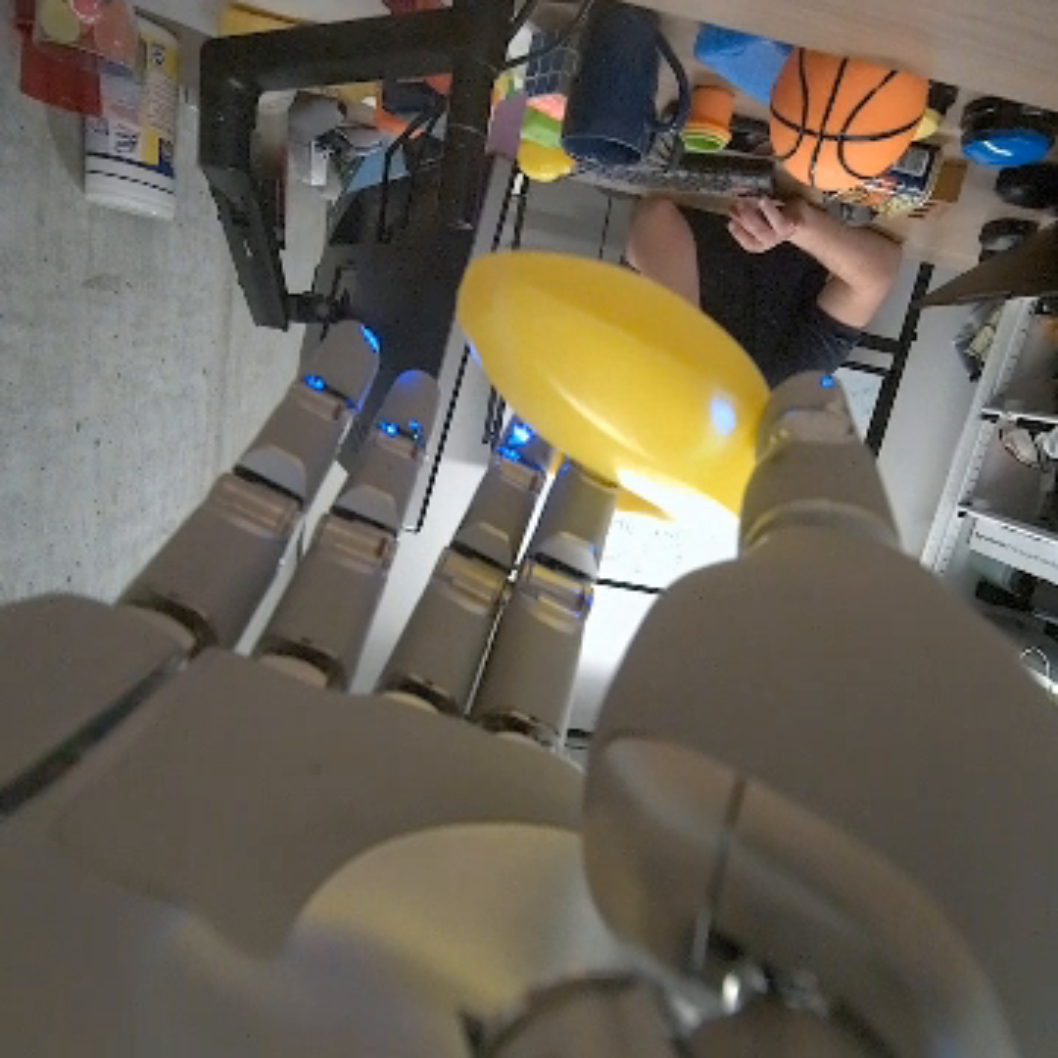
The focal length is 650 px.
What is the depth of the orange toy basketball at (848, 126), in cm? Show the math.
Real span ≈ 10.7 cm
Endpoints: (771, 106), (910, 143)
Span in pixels = √((910 − 771)² + (143 − 106)²) = 144 px
Distance = focal length × real span ÷ span in pixels = 650 × 10.7 ÷ 144 = 48.3 cm
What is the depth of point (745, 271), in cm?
119.1
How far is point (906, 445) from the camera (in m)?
2.120
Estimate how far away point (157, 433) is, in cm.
117.9
